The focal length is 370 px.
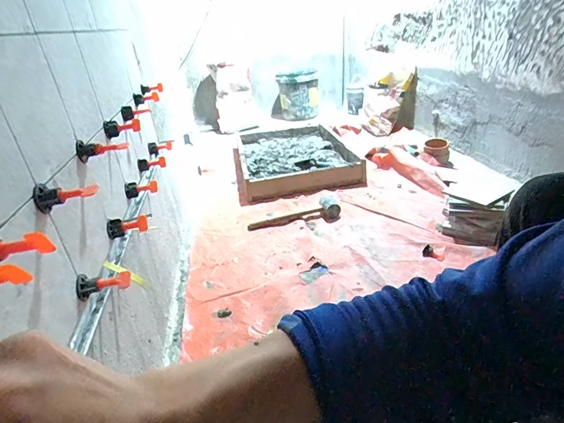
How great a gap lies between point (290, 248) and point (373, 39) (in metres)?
1.748

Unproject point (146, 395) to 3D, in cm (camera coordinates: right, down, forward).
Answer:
(-7.0, 9.5, 19.3)

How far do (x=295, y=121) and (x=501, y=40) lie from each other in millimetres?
1501

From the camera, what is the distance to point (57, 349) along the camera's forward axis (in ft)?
0.551

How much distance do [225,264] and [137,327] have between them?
486 millimetres

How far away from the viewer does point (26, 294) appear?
348mm

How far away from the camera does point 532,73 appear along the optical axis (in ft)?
4.304

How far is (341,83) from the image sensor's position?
2752 millimetres

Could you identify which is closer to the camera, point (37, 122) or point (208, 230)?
point (37, 122)

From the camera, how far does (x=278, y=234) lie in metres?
1.311

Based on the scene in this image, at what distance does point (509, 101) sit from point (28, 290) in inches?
63.67

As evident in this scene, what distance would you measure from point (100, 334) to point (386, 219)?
101.6 centimetres

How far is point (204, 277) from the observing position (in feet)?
3.692

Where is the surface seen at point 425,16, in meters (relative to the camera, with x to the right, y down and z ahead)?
(0.716, -0.976, 1.872)

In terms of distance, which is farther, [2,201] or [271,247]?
[271,247]

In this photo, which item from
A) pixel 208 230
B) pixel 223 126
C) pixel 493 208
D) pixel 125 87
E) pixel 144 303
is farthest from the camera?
pixel 223 126

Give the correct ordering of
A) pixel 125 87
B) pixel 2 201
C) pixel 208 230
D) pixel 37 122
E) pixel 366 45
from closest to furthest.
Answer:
pixel 2 201 < pixel 37 122 < pixel 125 87 < pixel 208 230 < pixel 366 45

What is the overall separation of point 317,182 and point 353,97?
1322 mm

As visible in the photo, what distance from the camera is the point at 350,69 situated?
2.680 m

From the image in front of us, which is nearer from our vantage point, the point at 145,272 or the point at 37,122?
the point at 37,122

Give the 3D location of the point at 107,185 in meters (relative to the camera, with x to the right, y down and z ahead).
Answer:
(-0.293, -0.043, 0.631)

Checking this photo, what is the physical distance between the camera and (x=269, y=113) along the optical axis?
2.874 meters

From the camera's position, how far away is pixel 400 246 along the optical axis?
1.166 meters
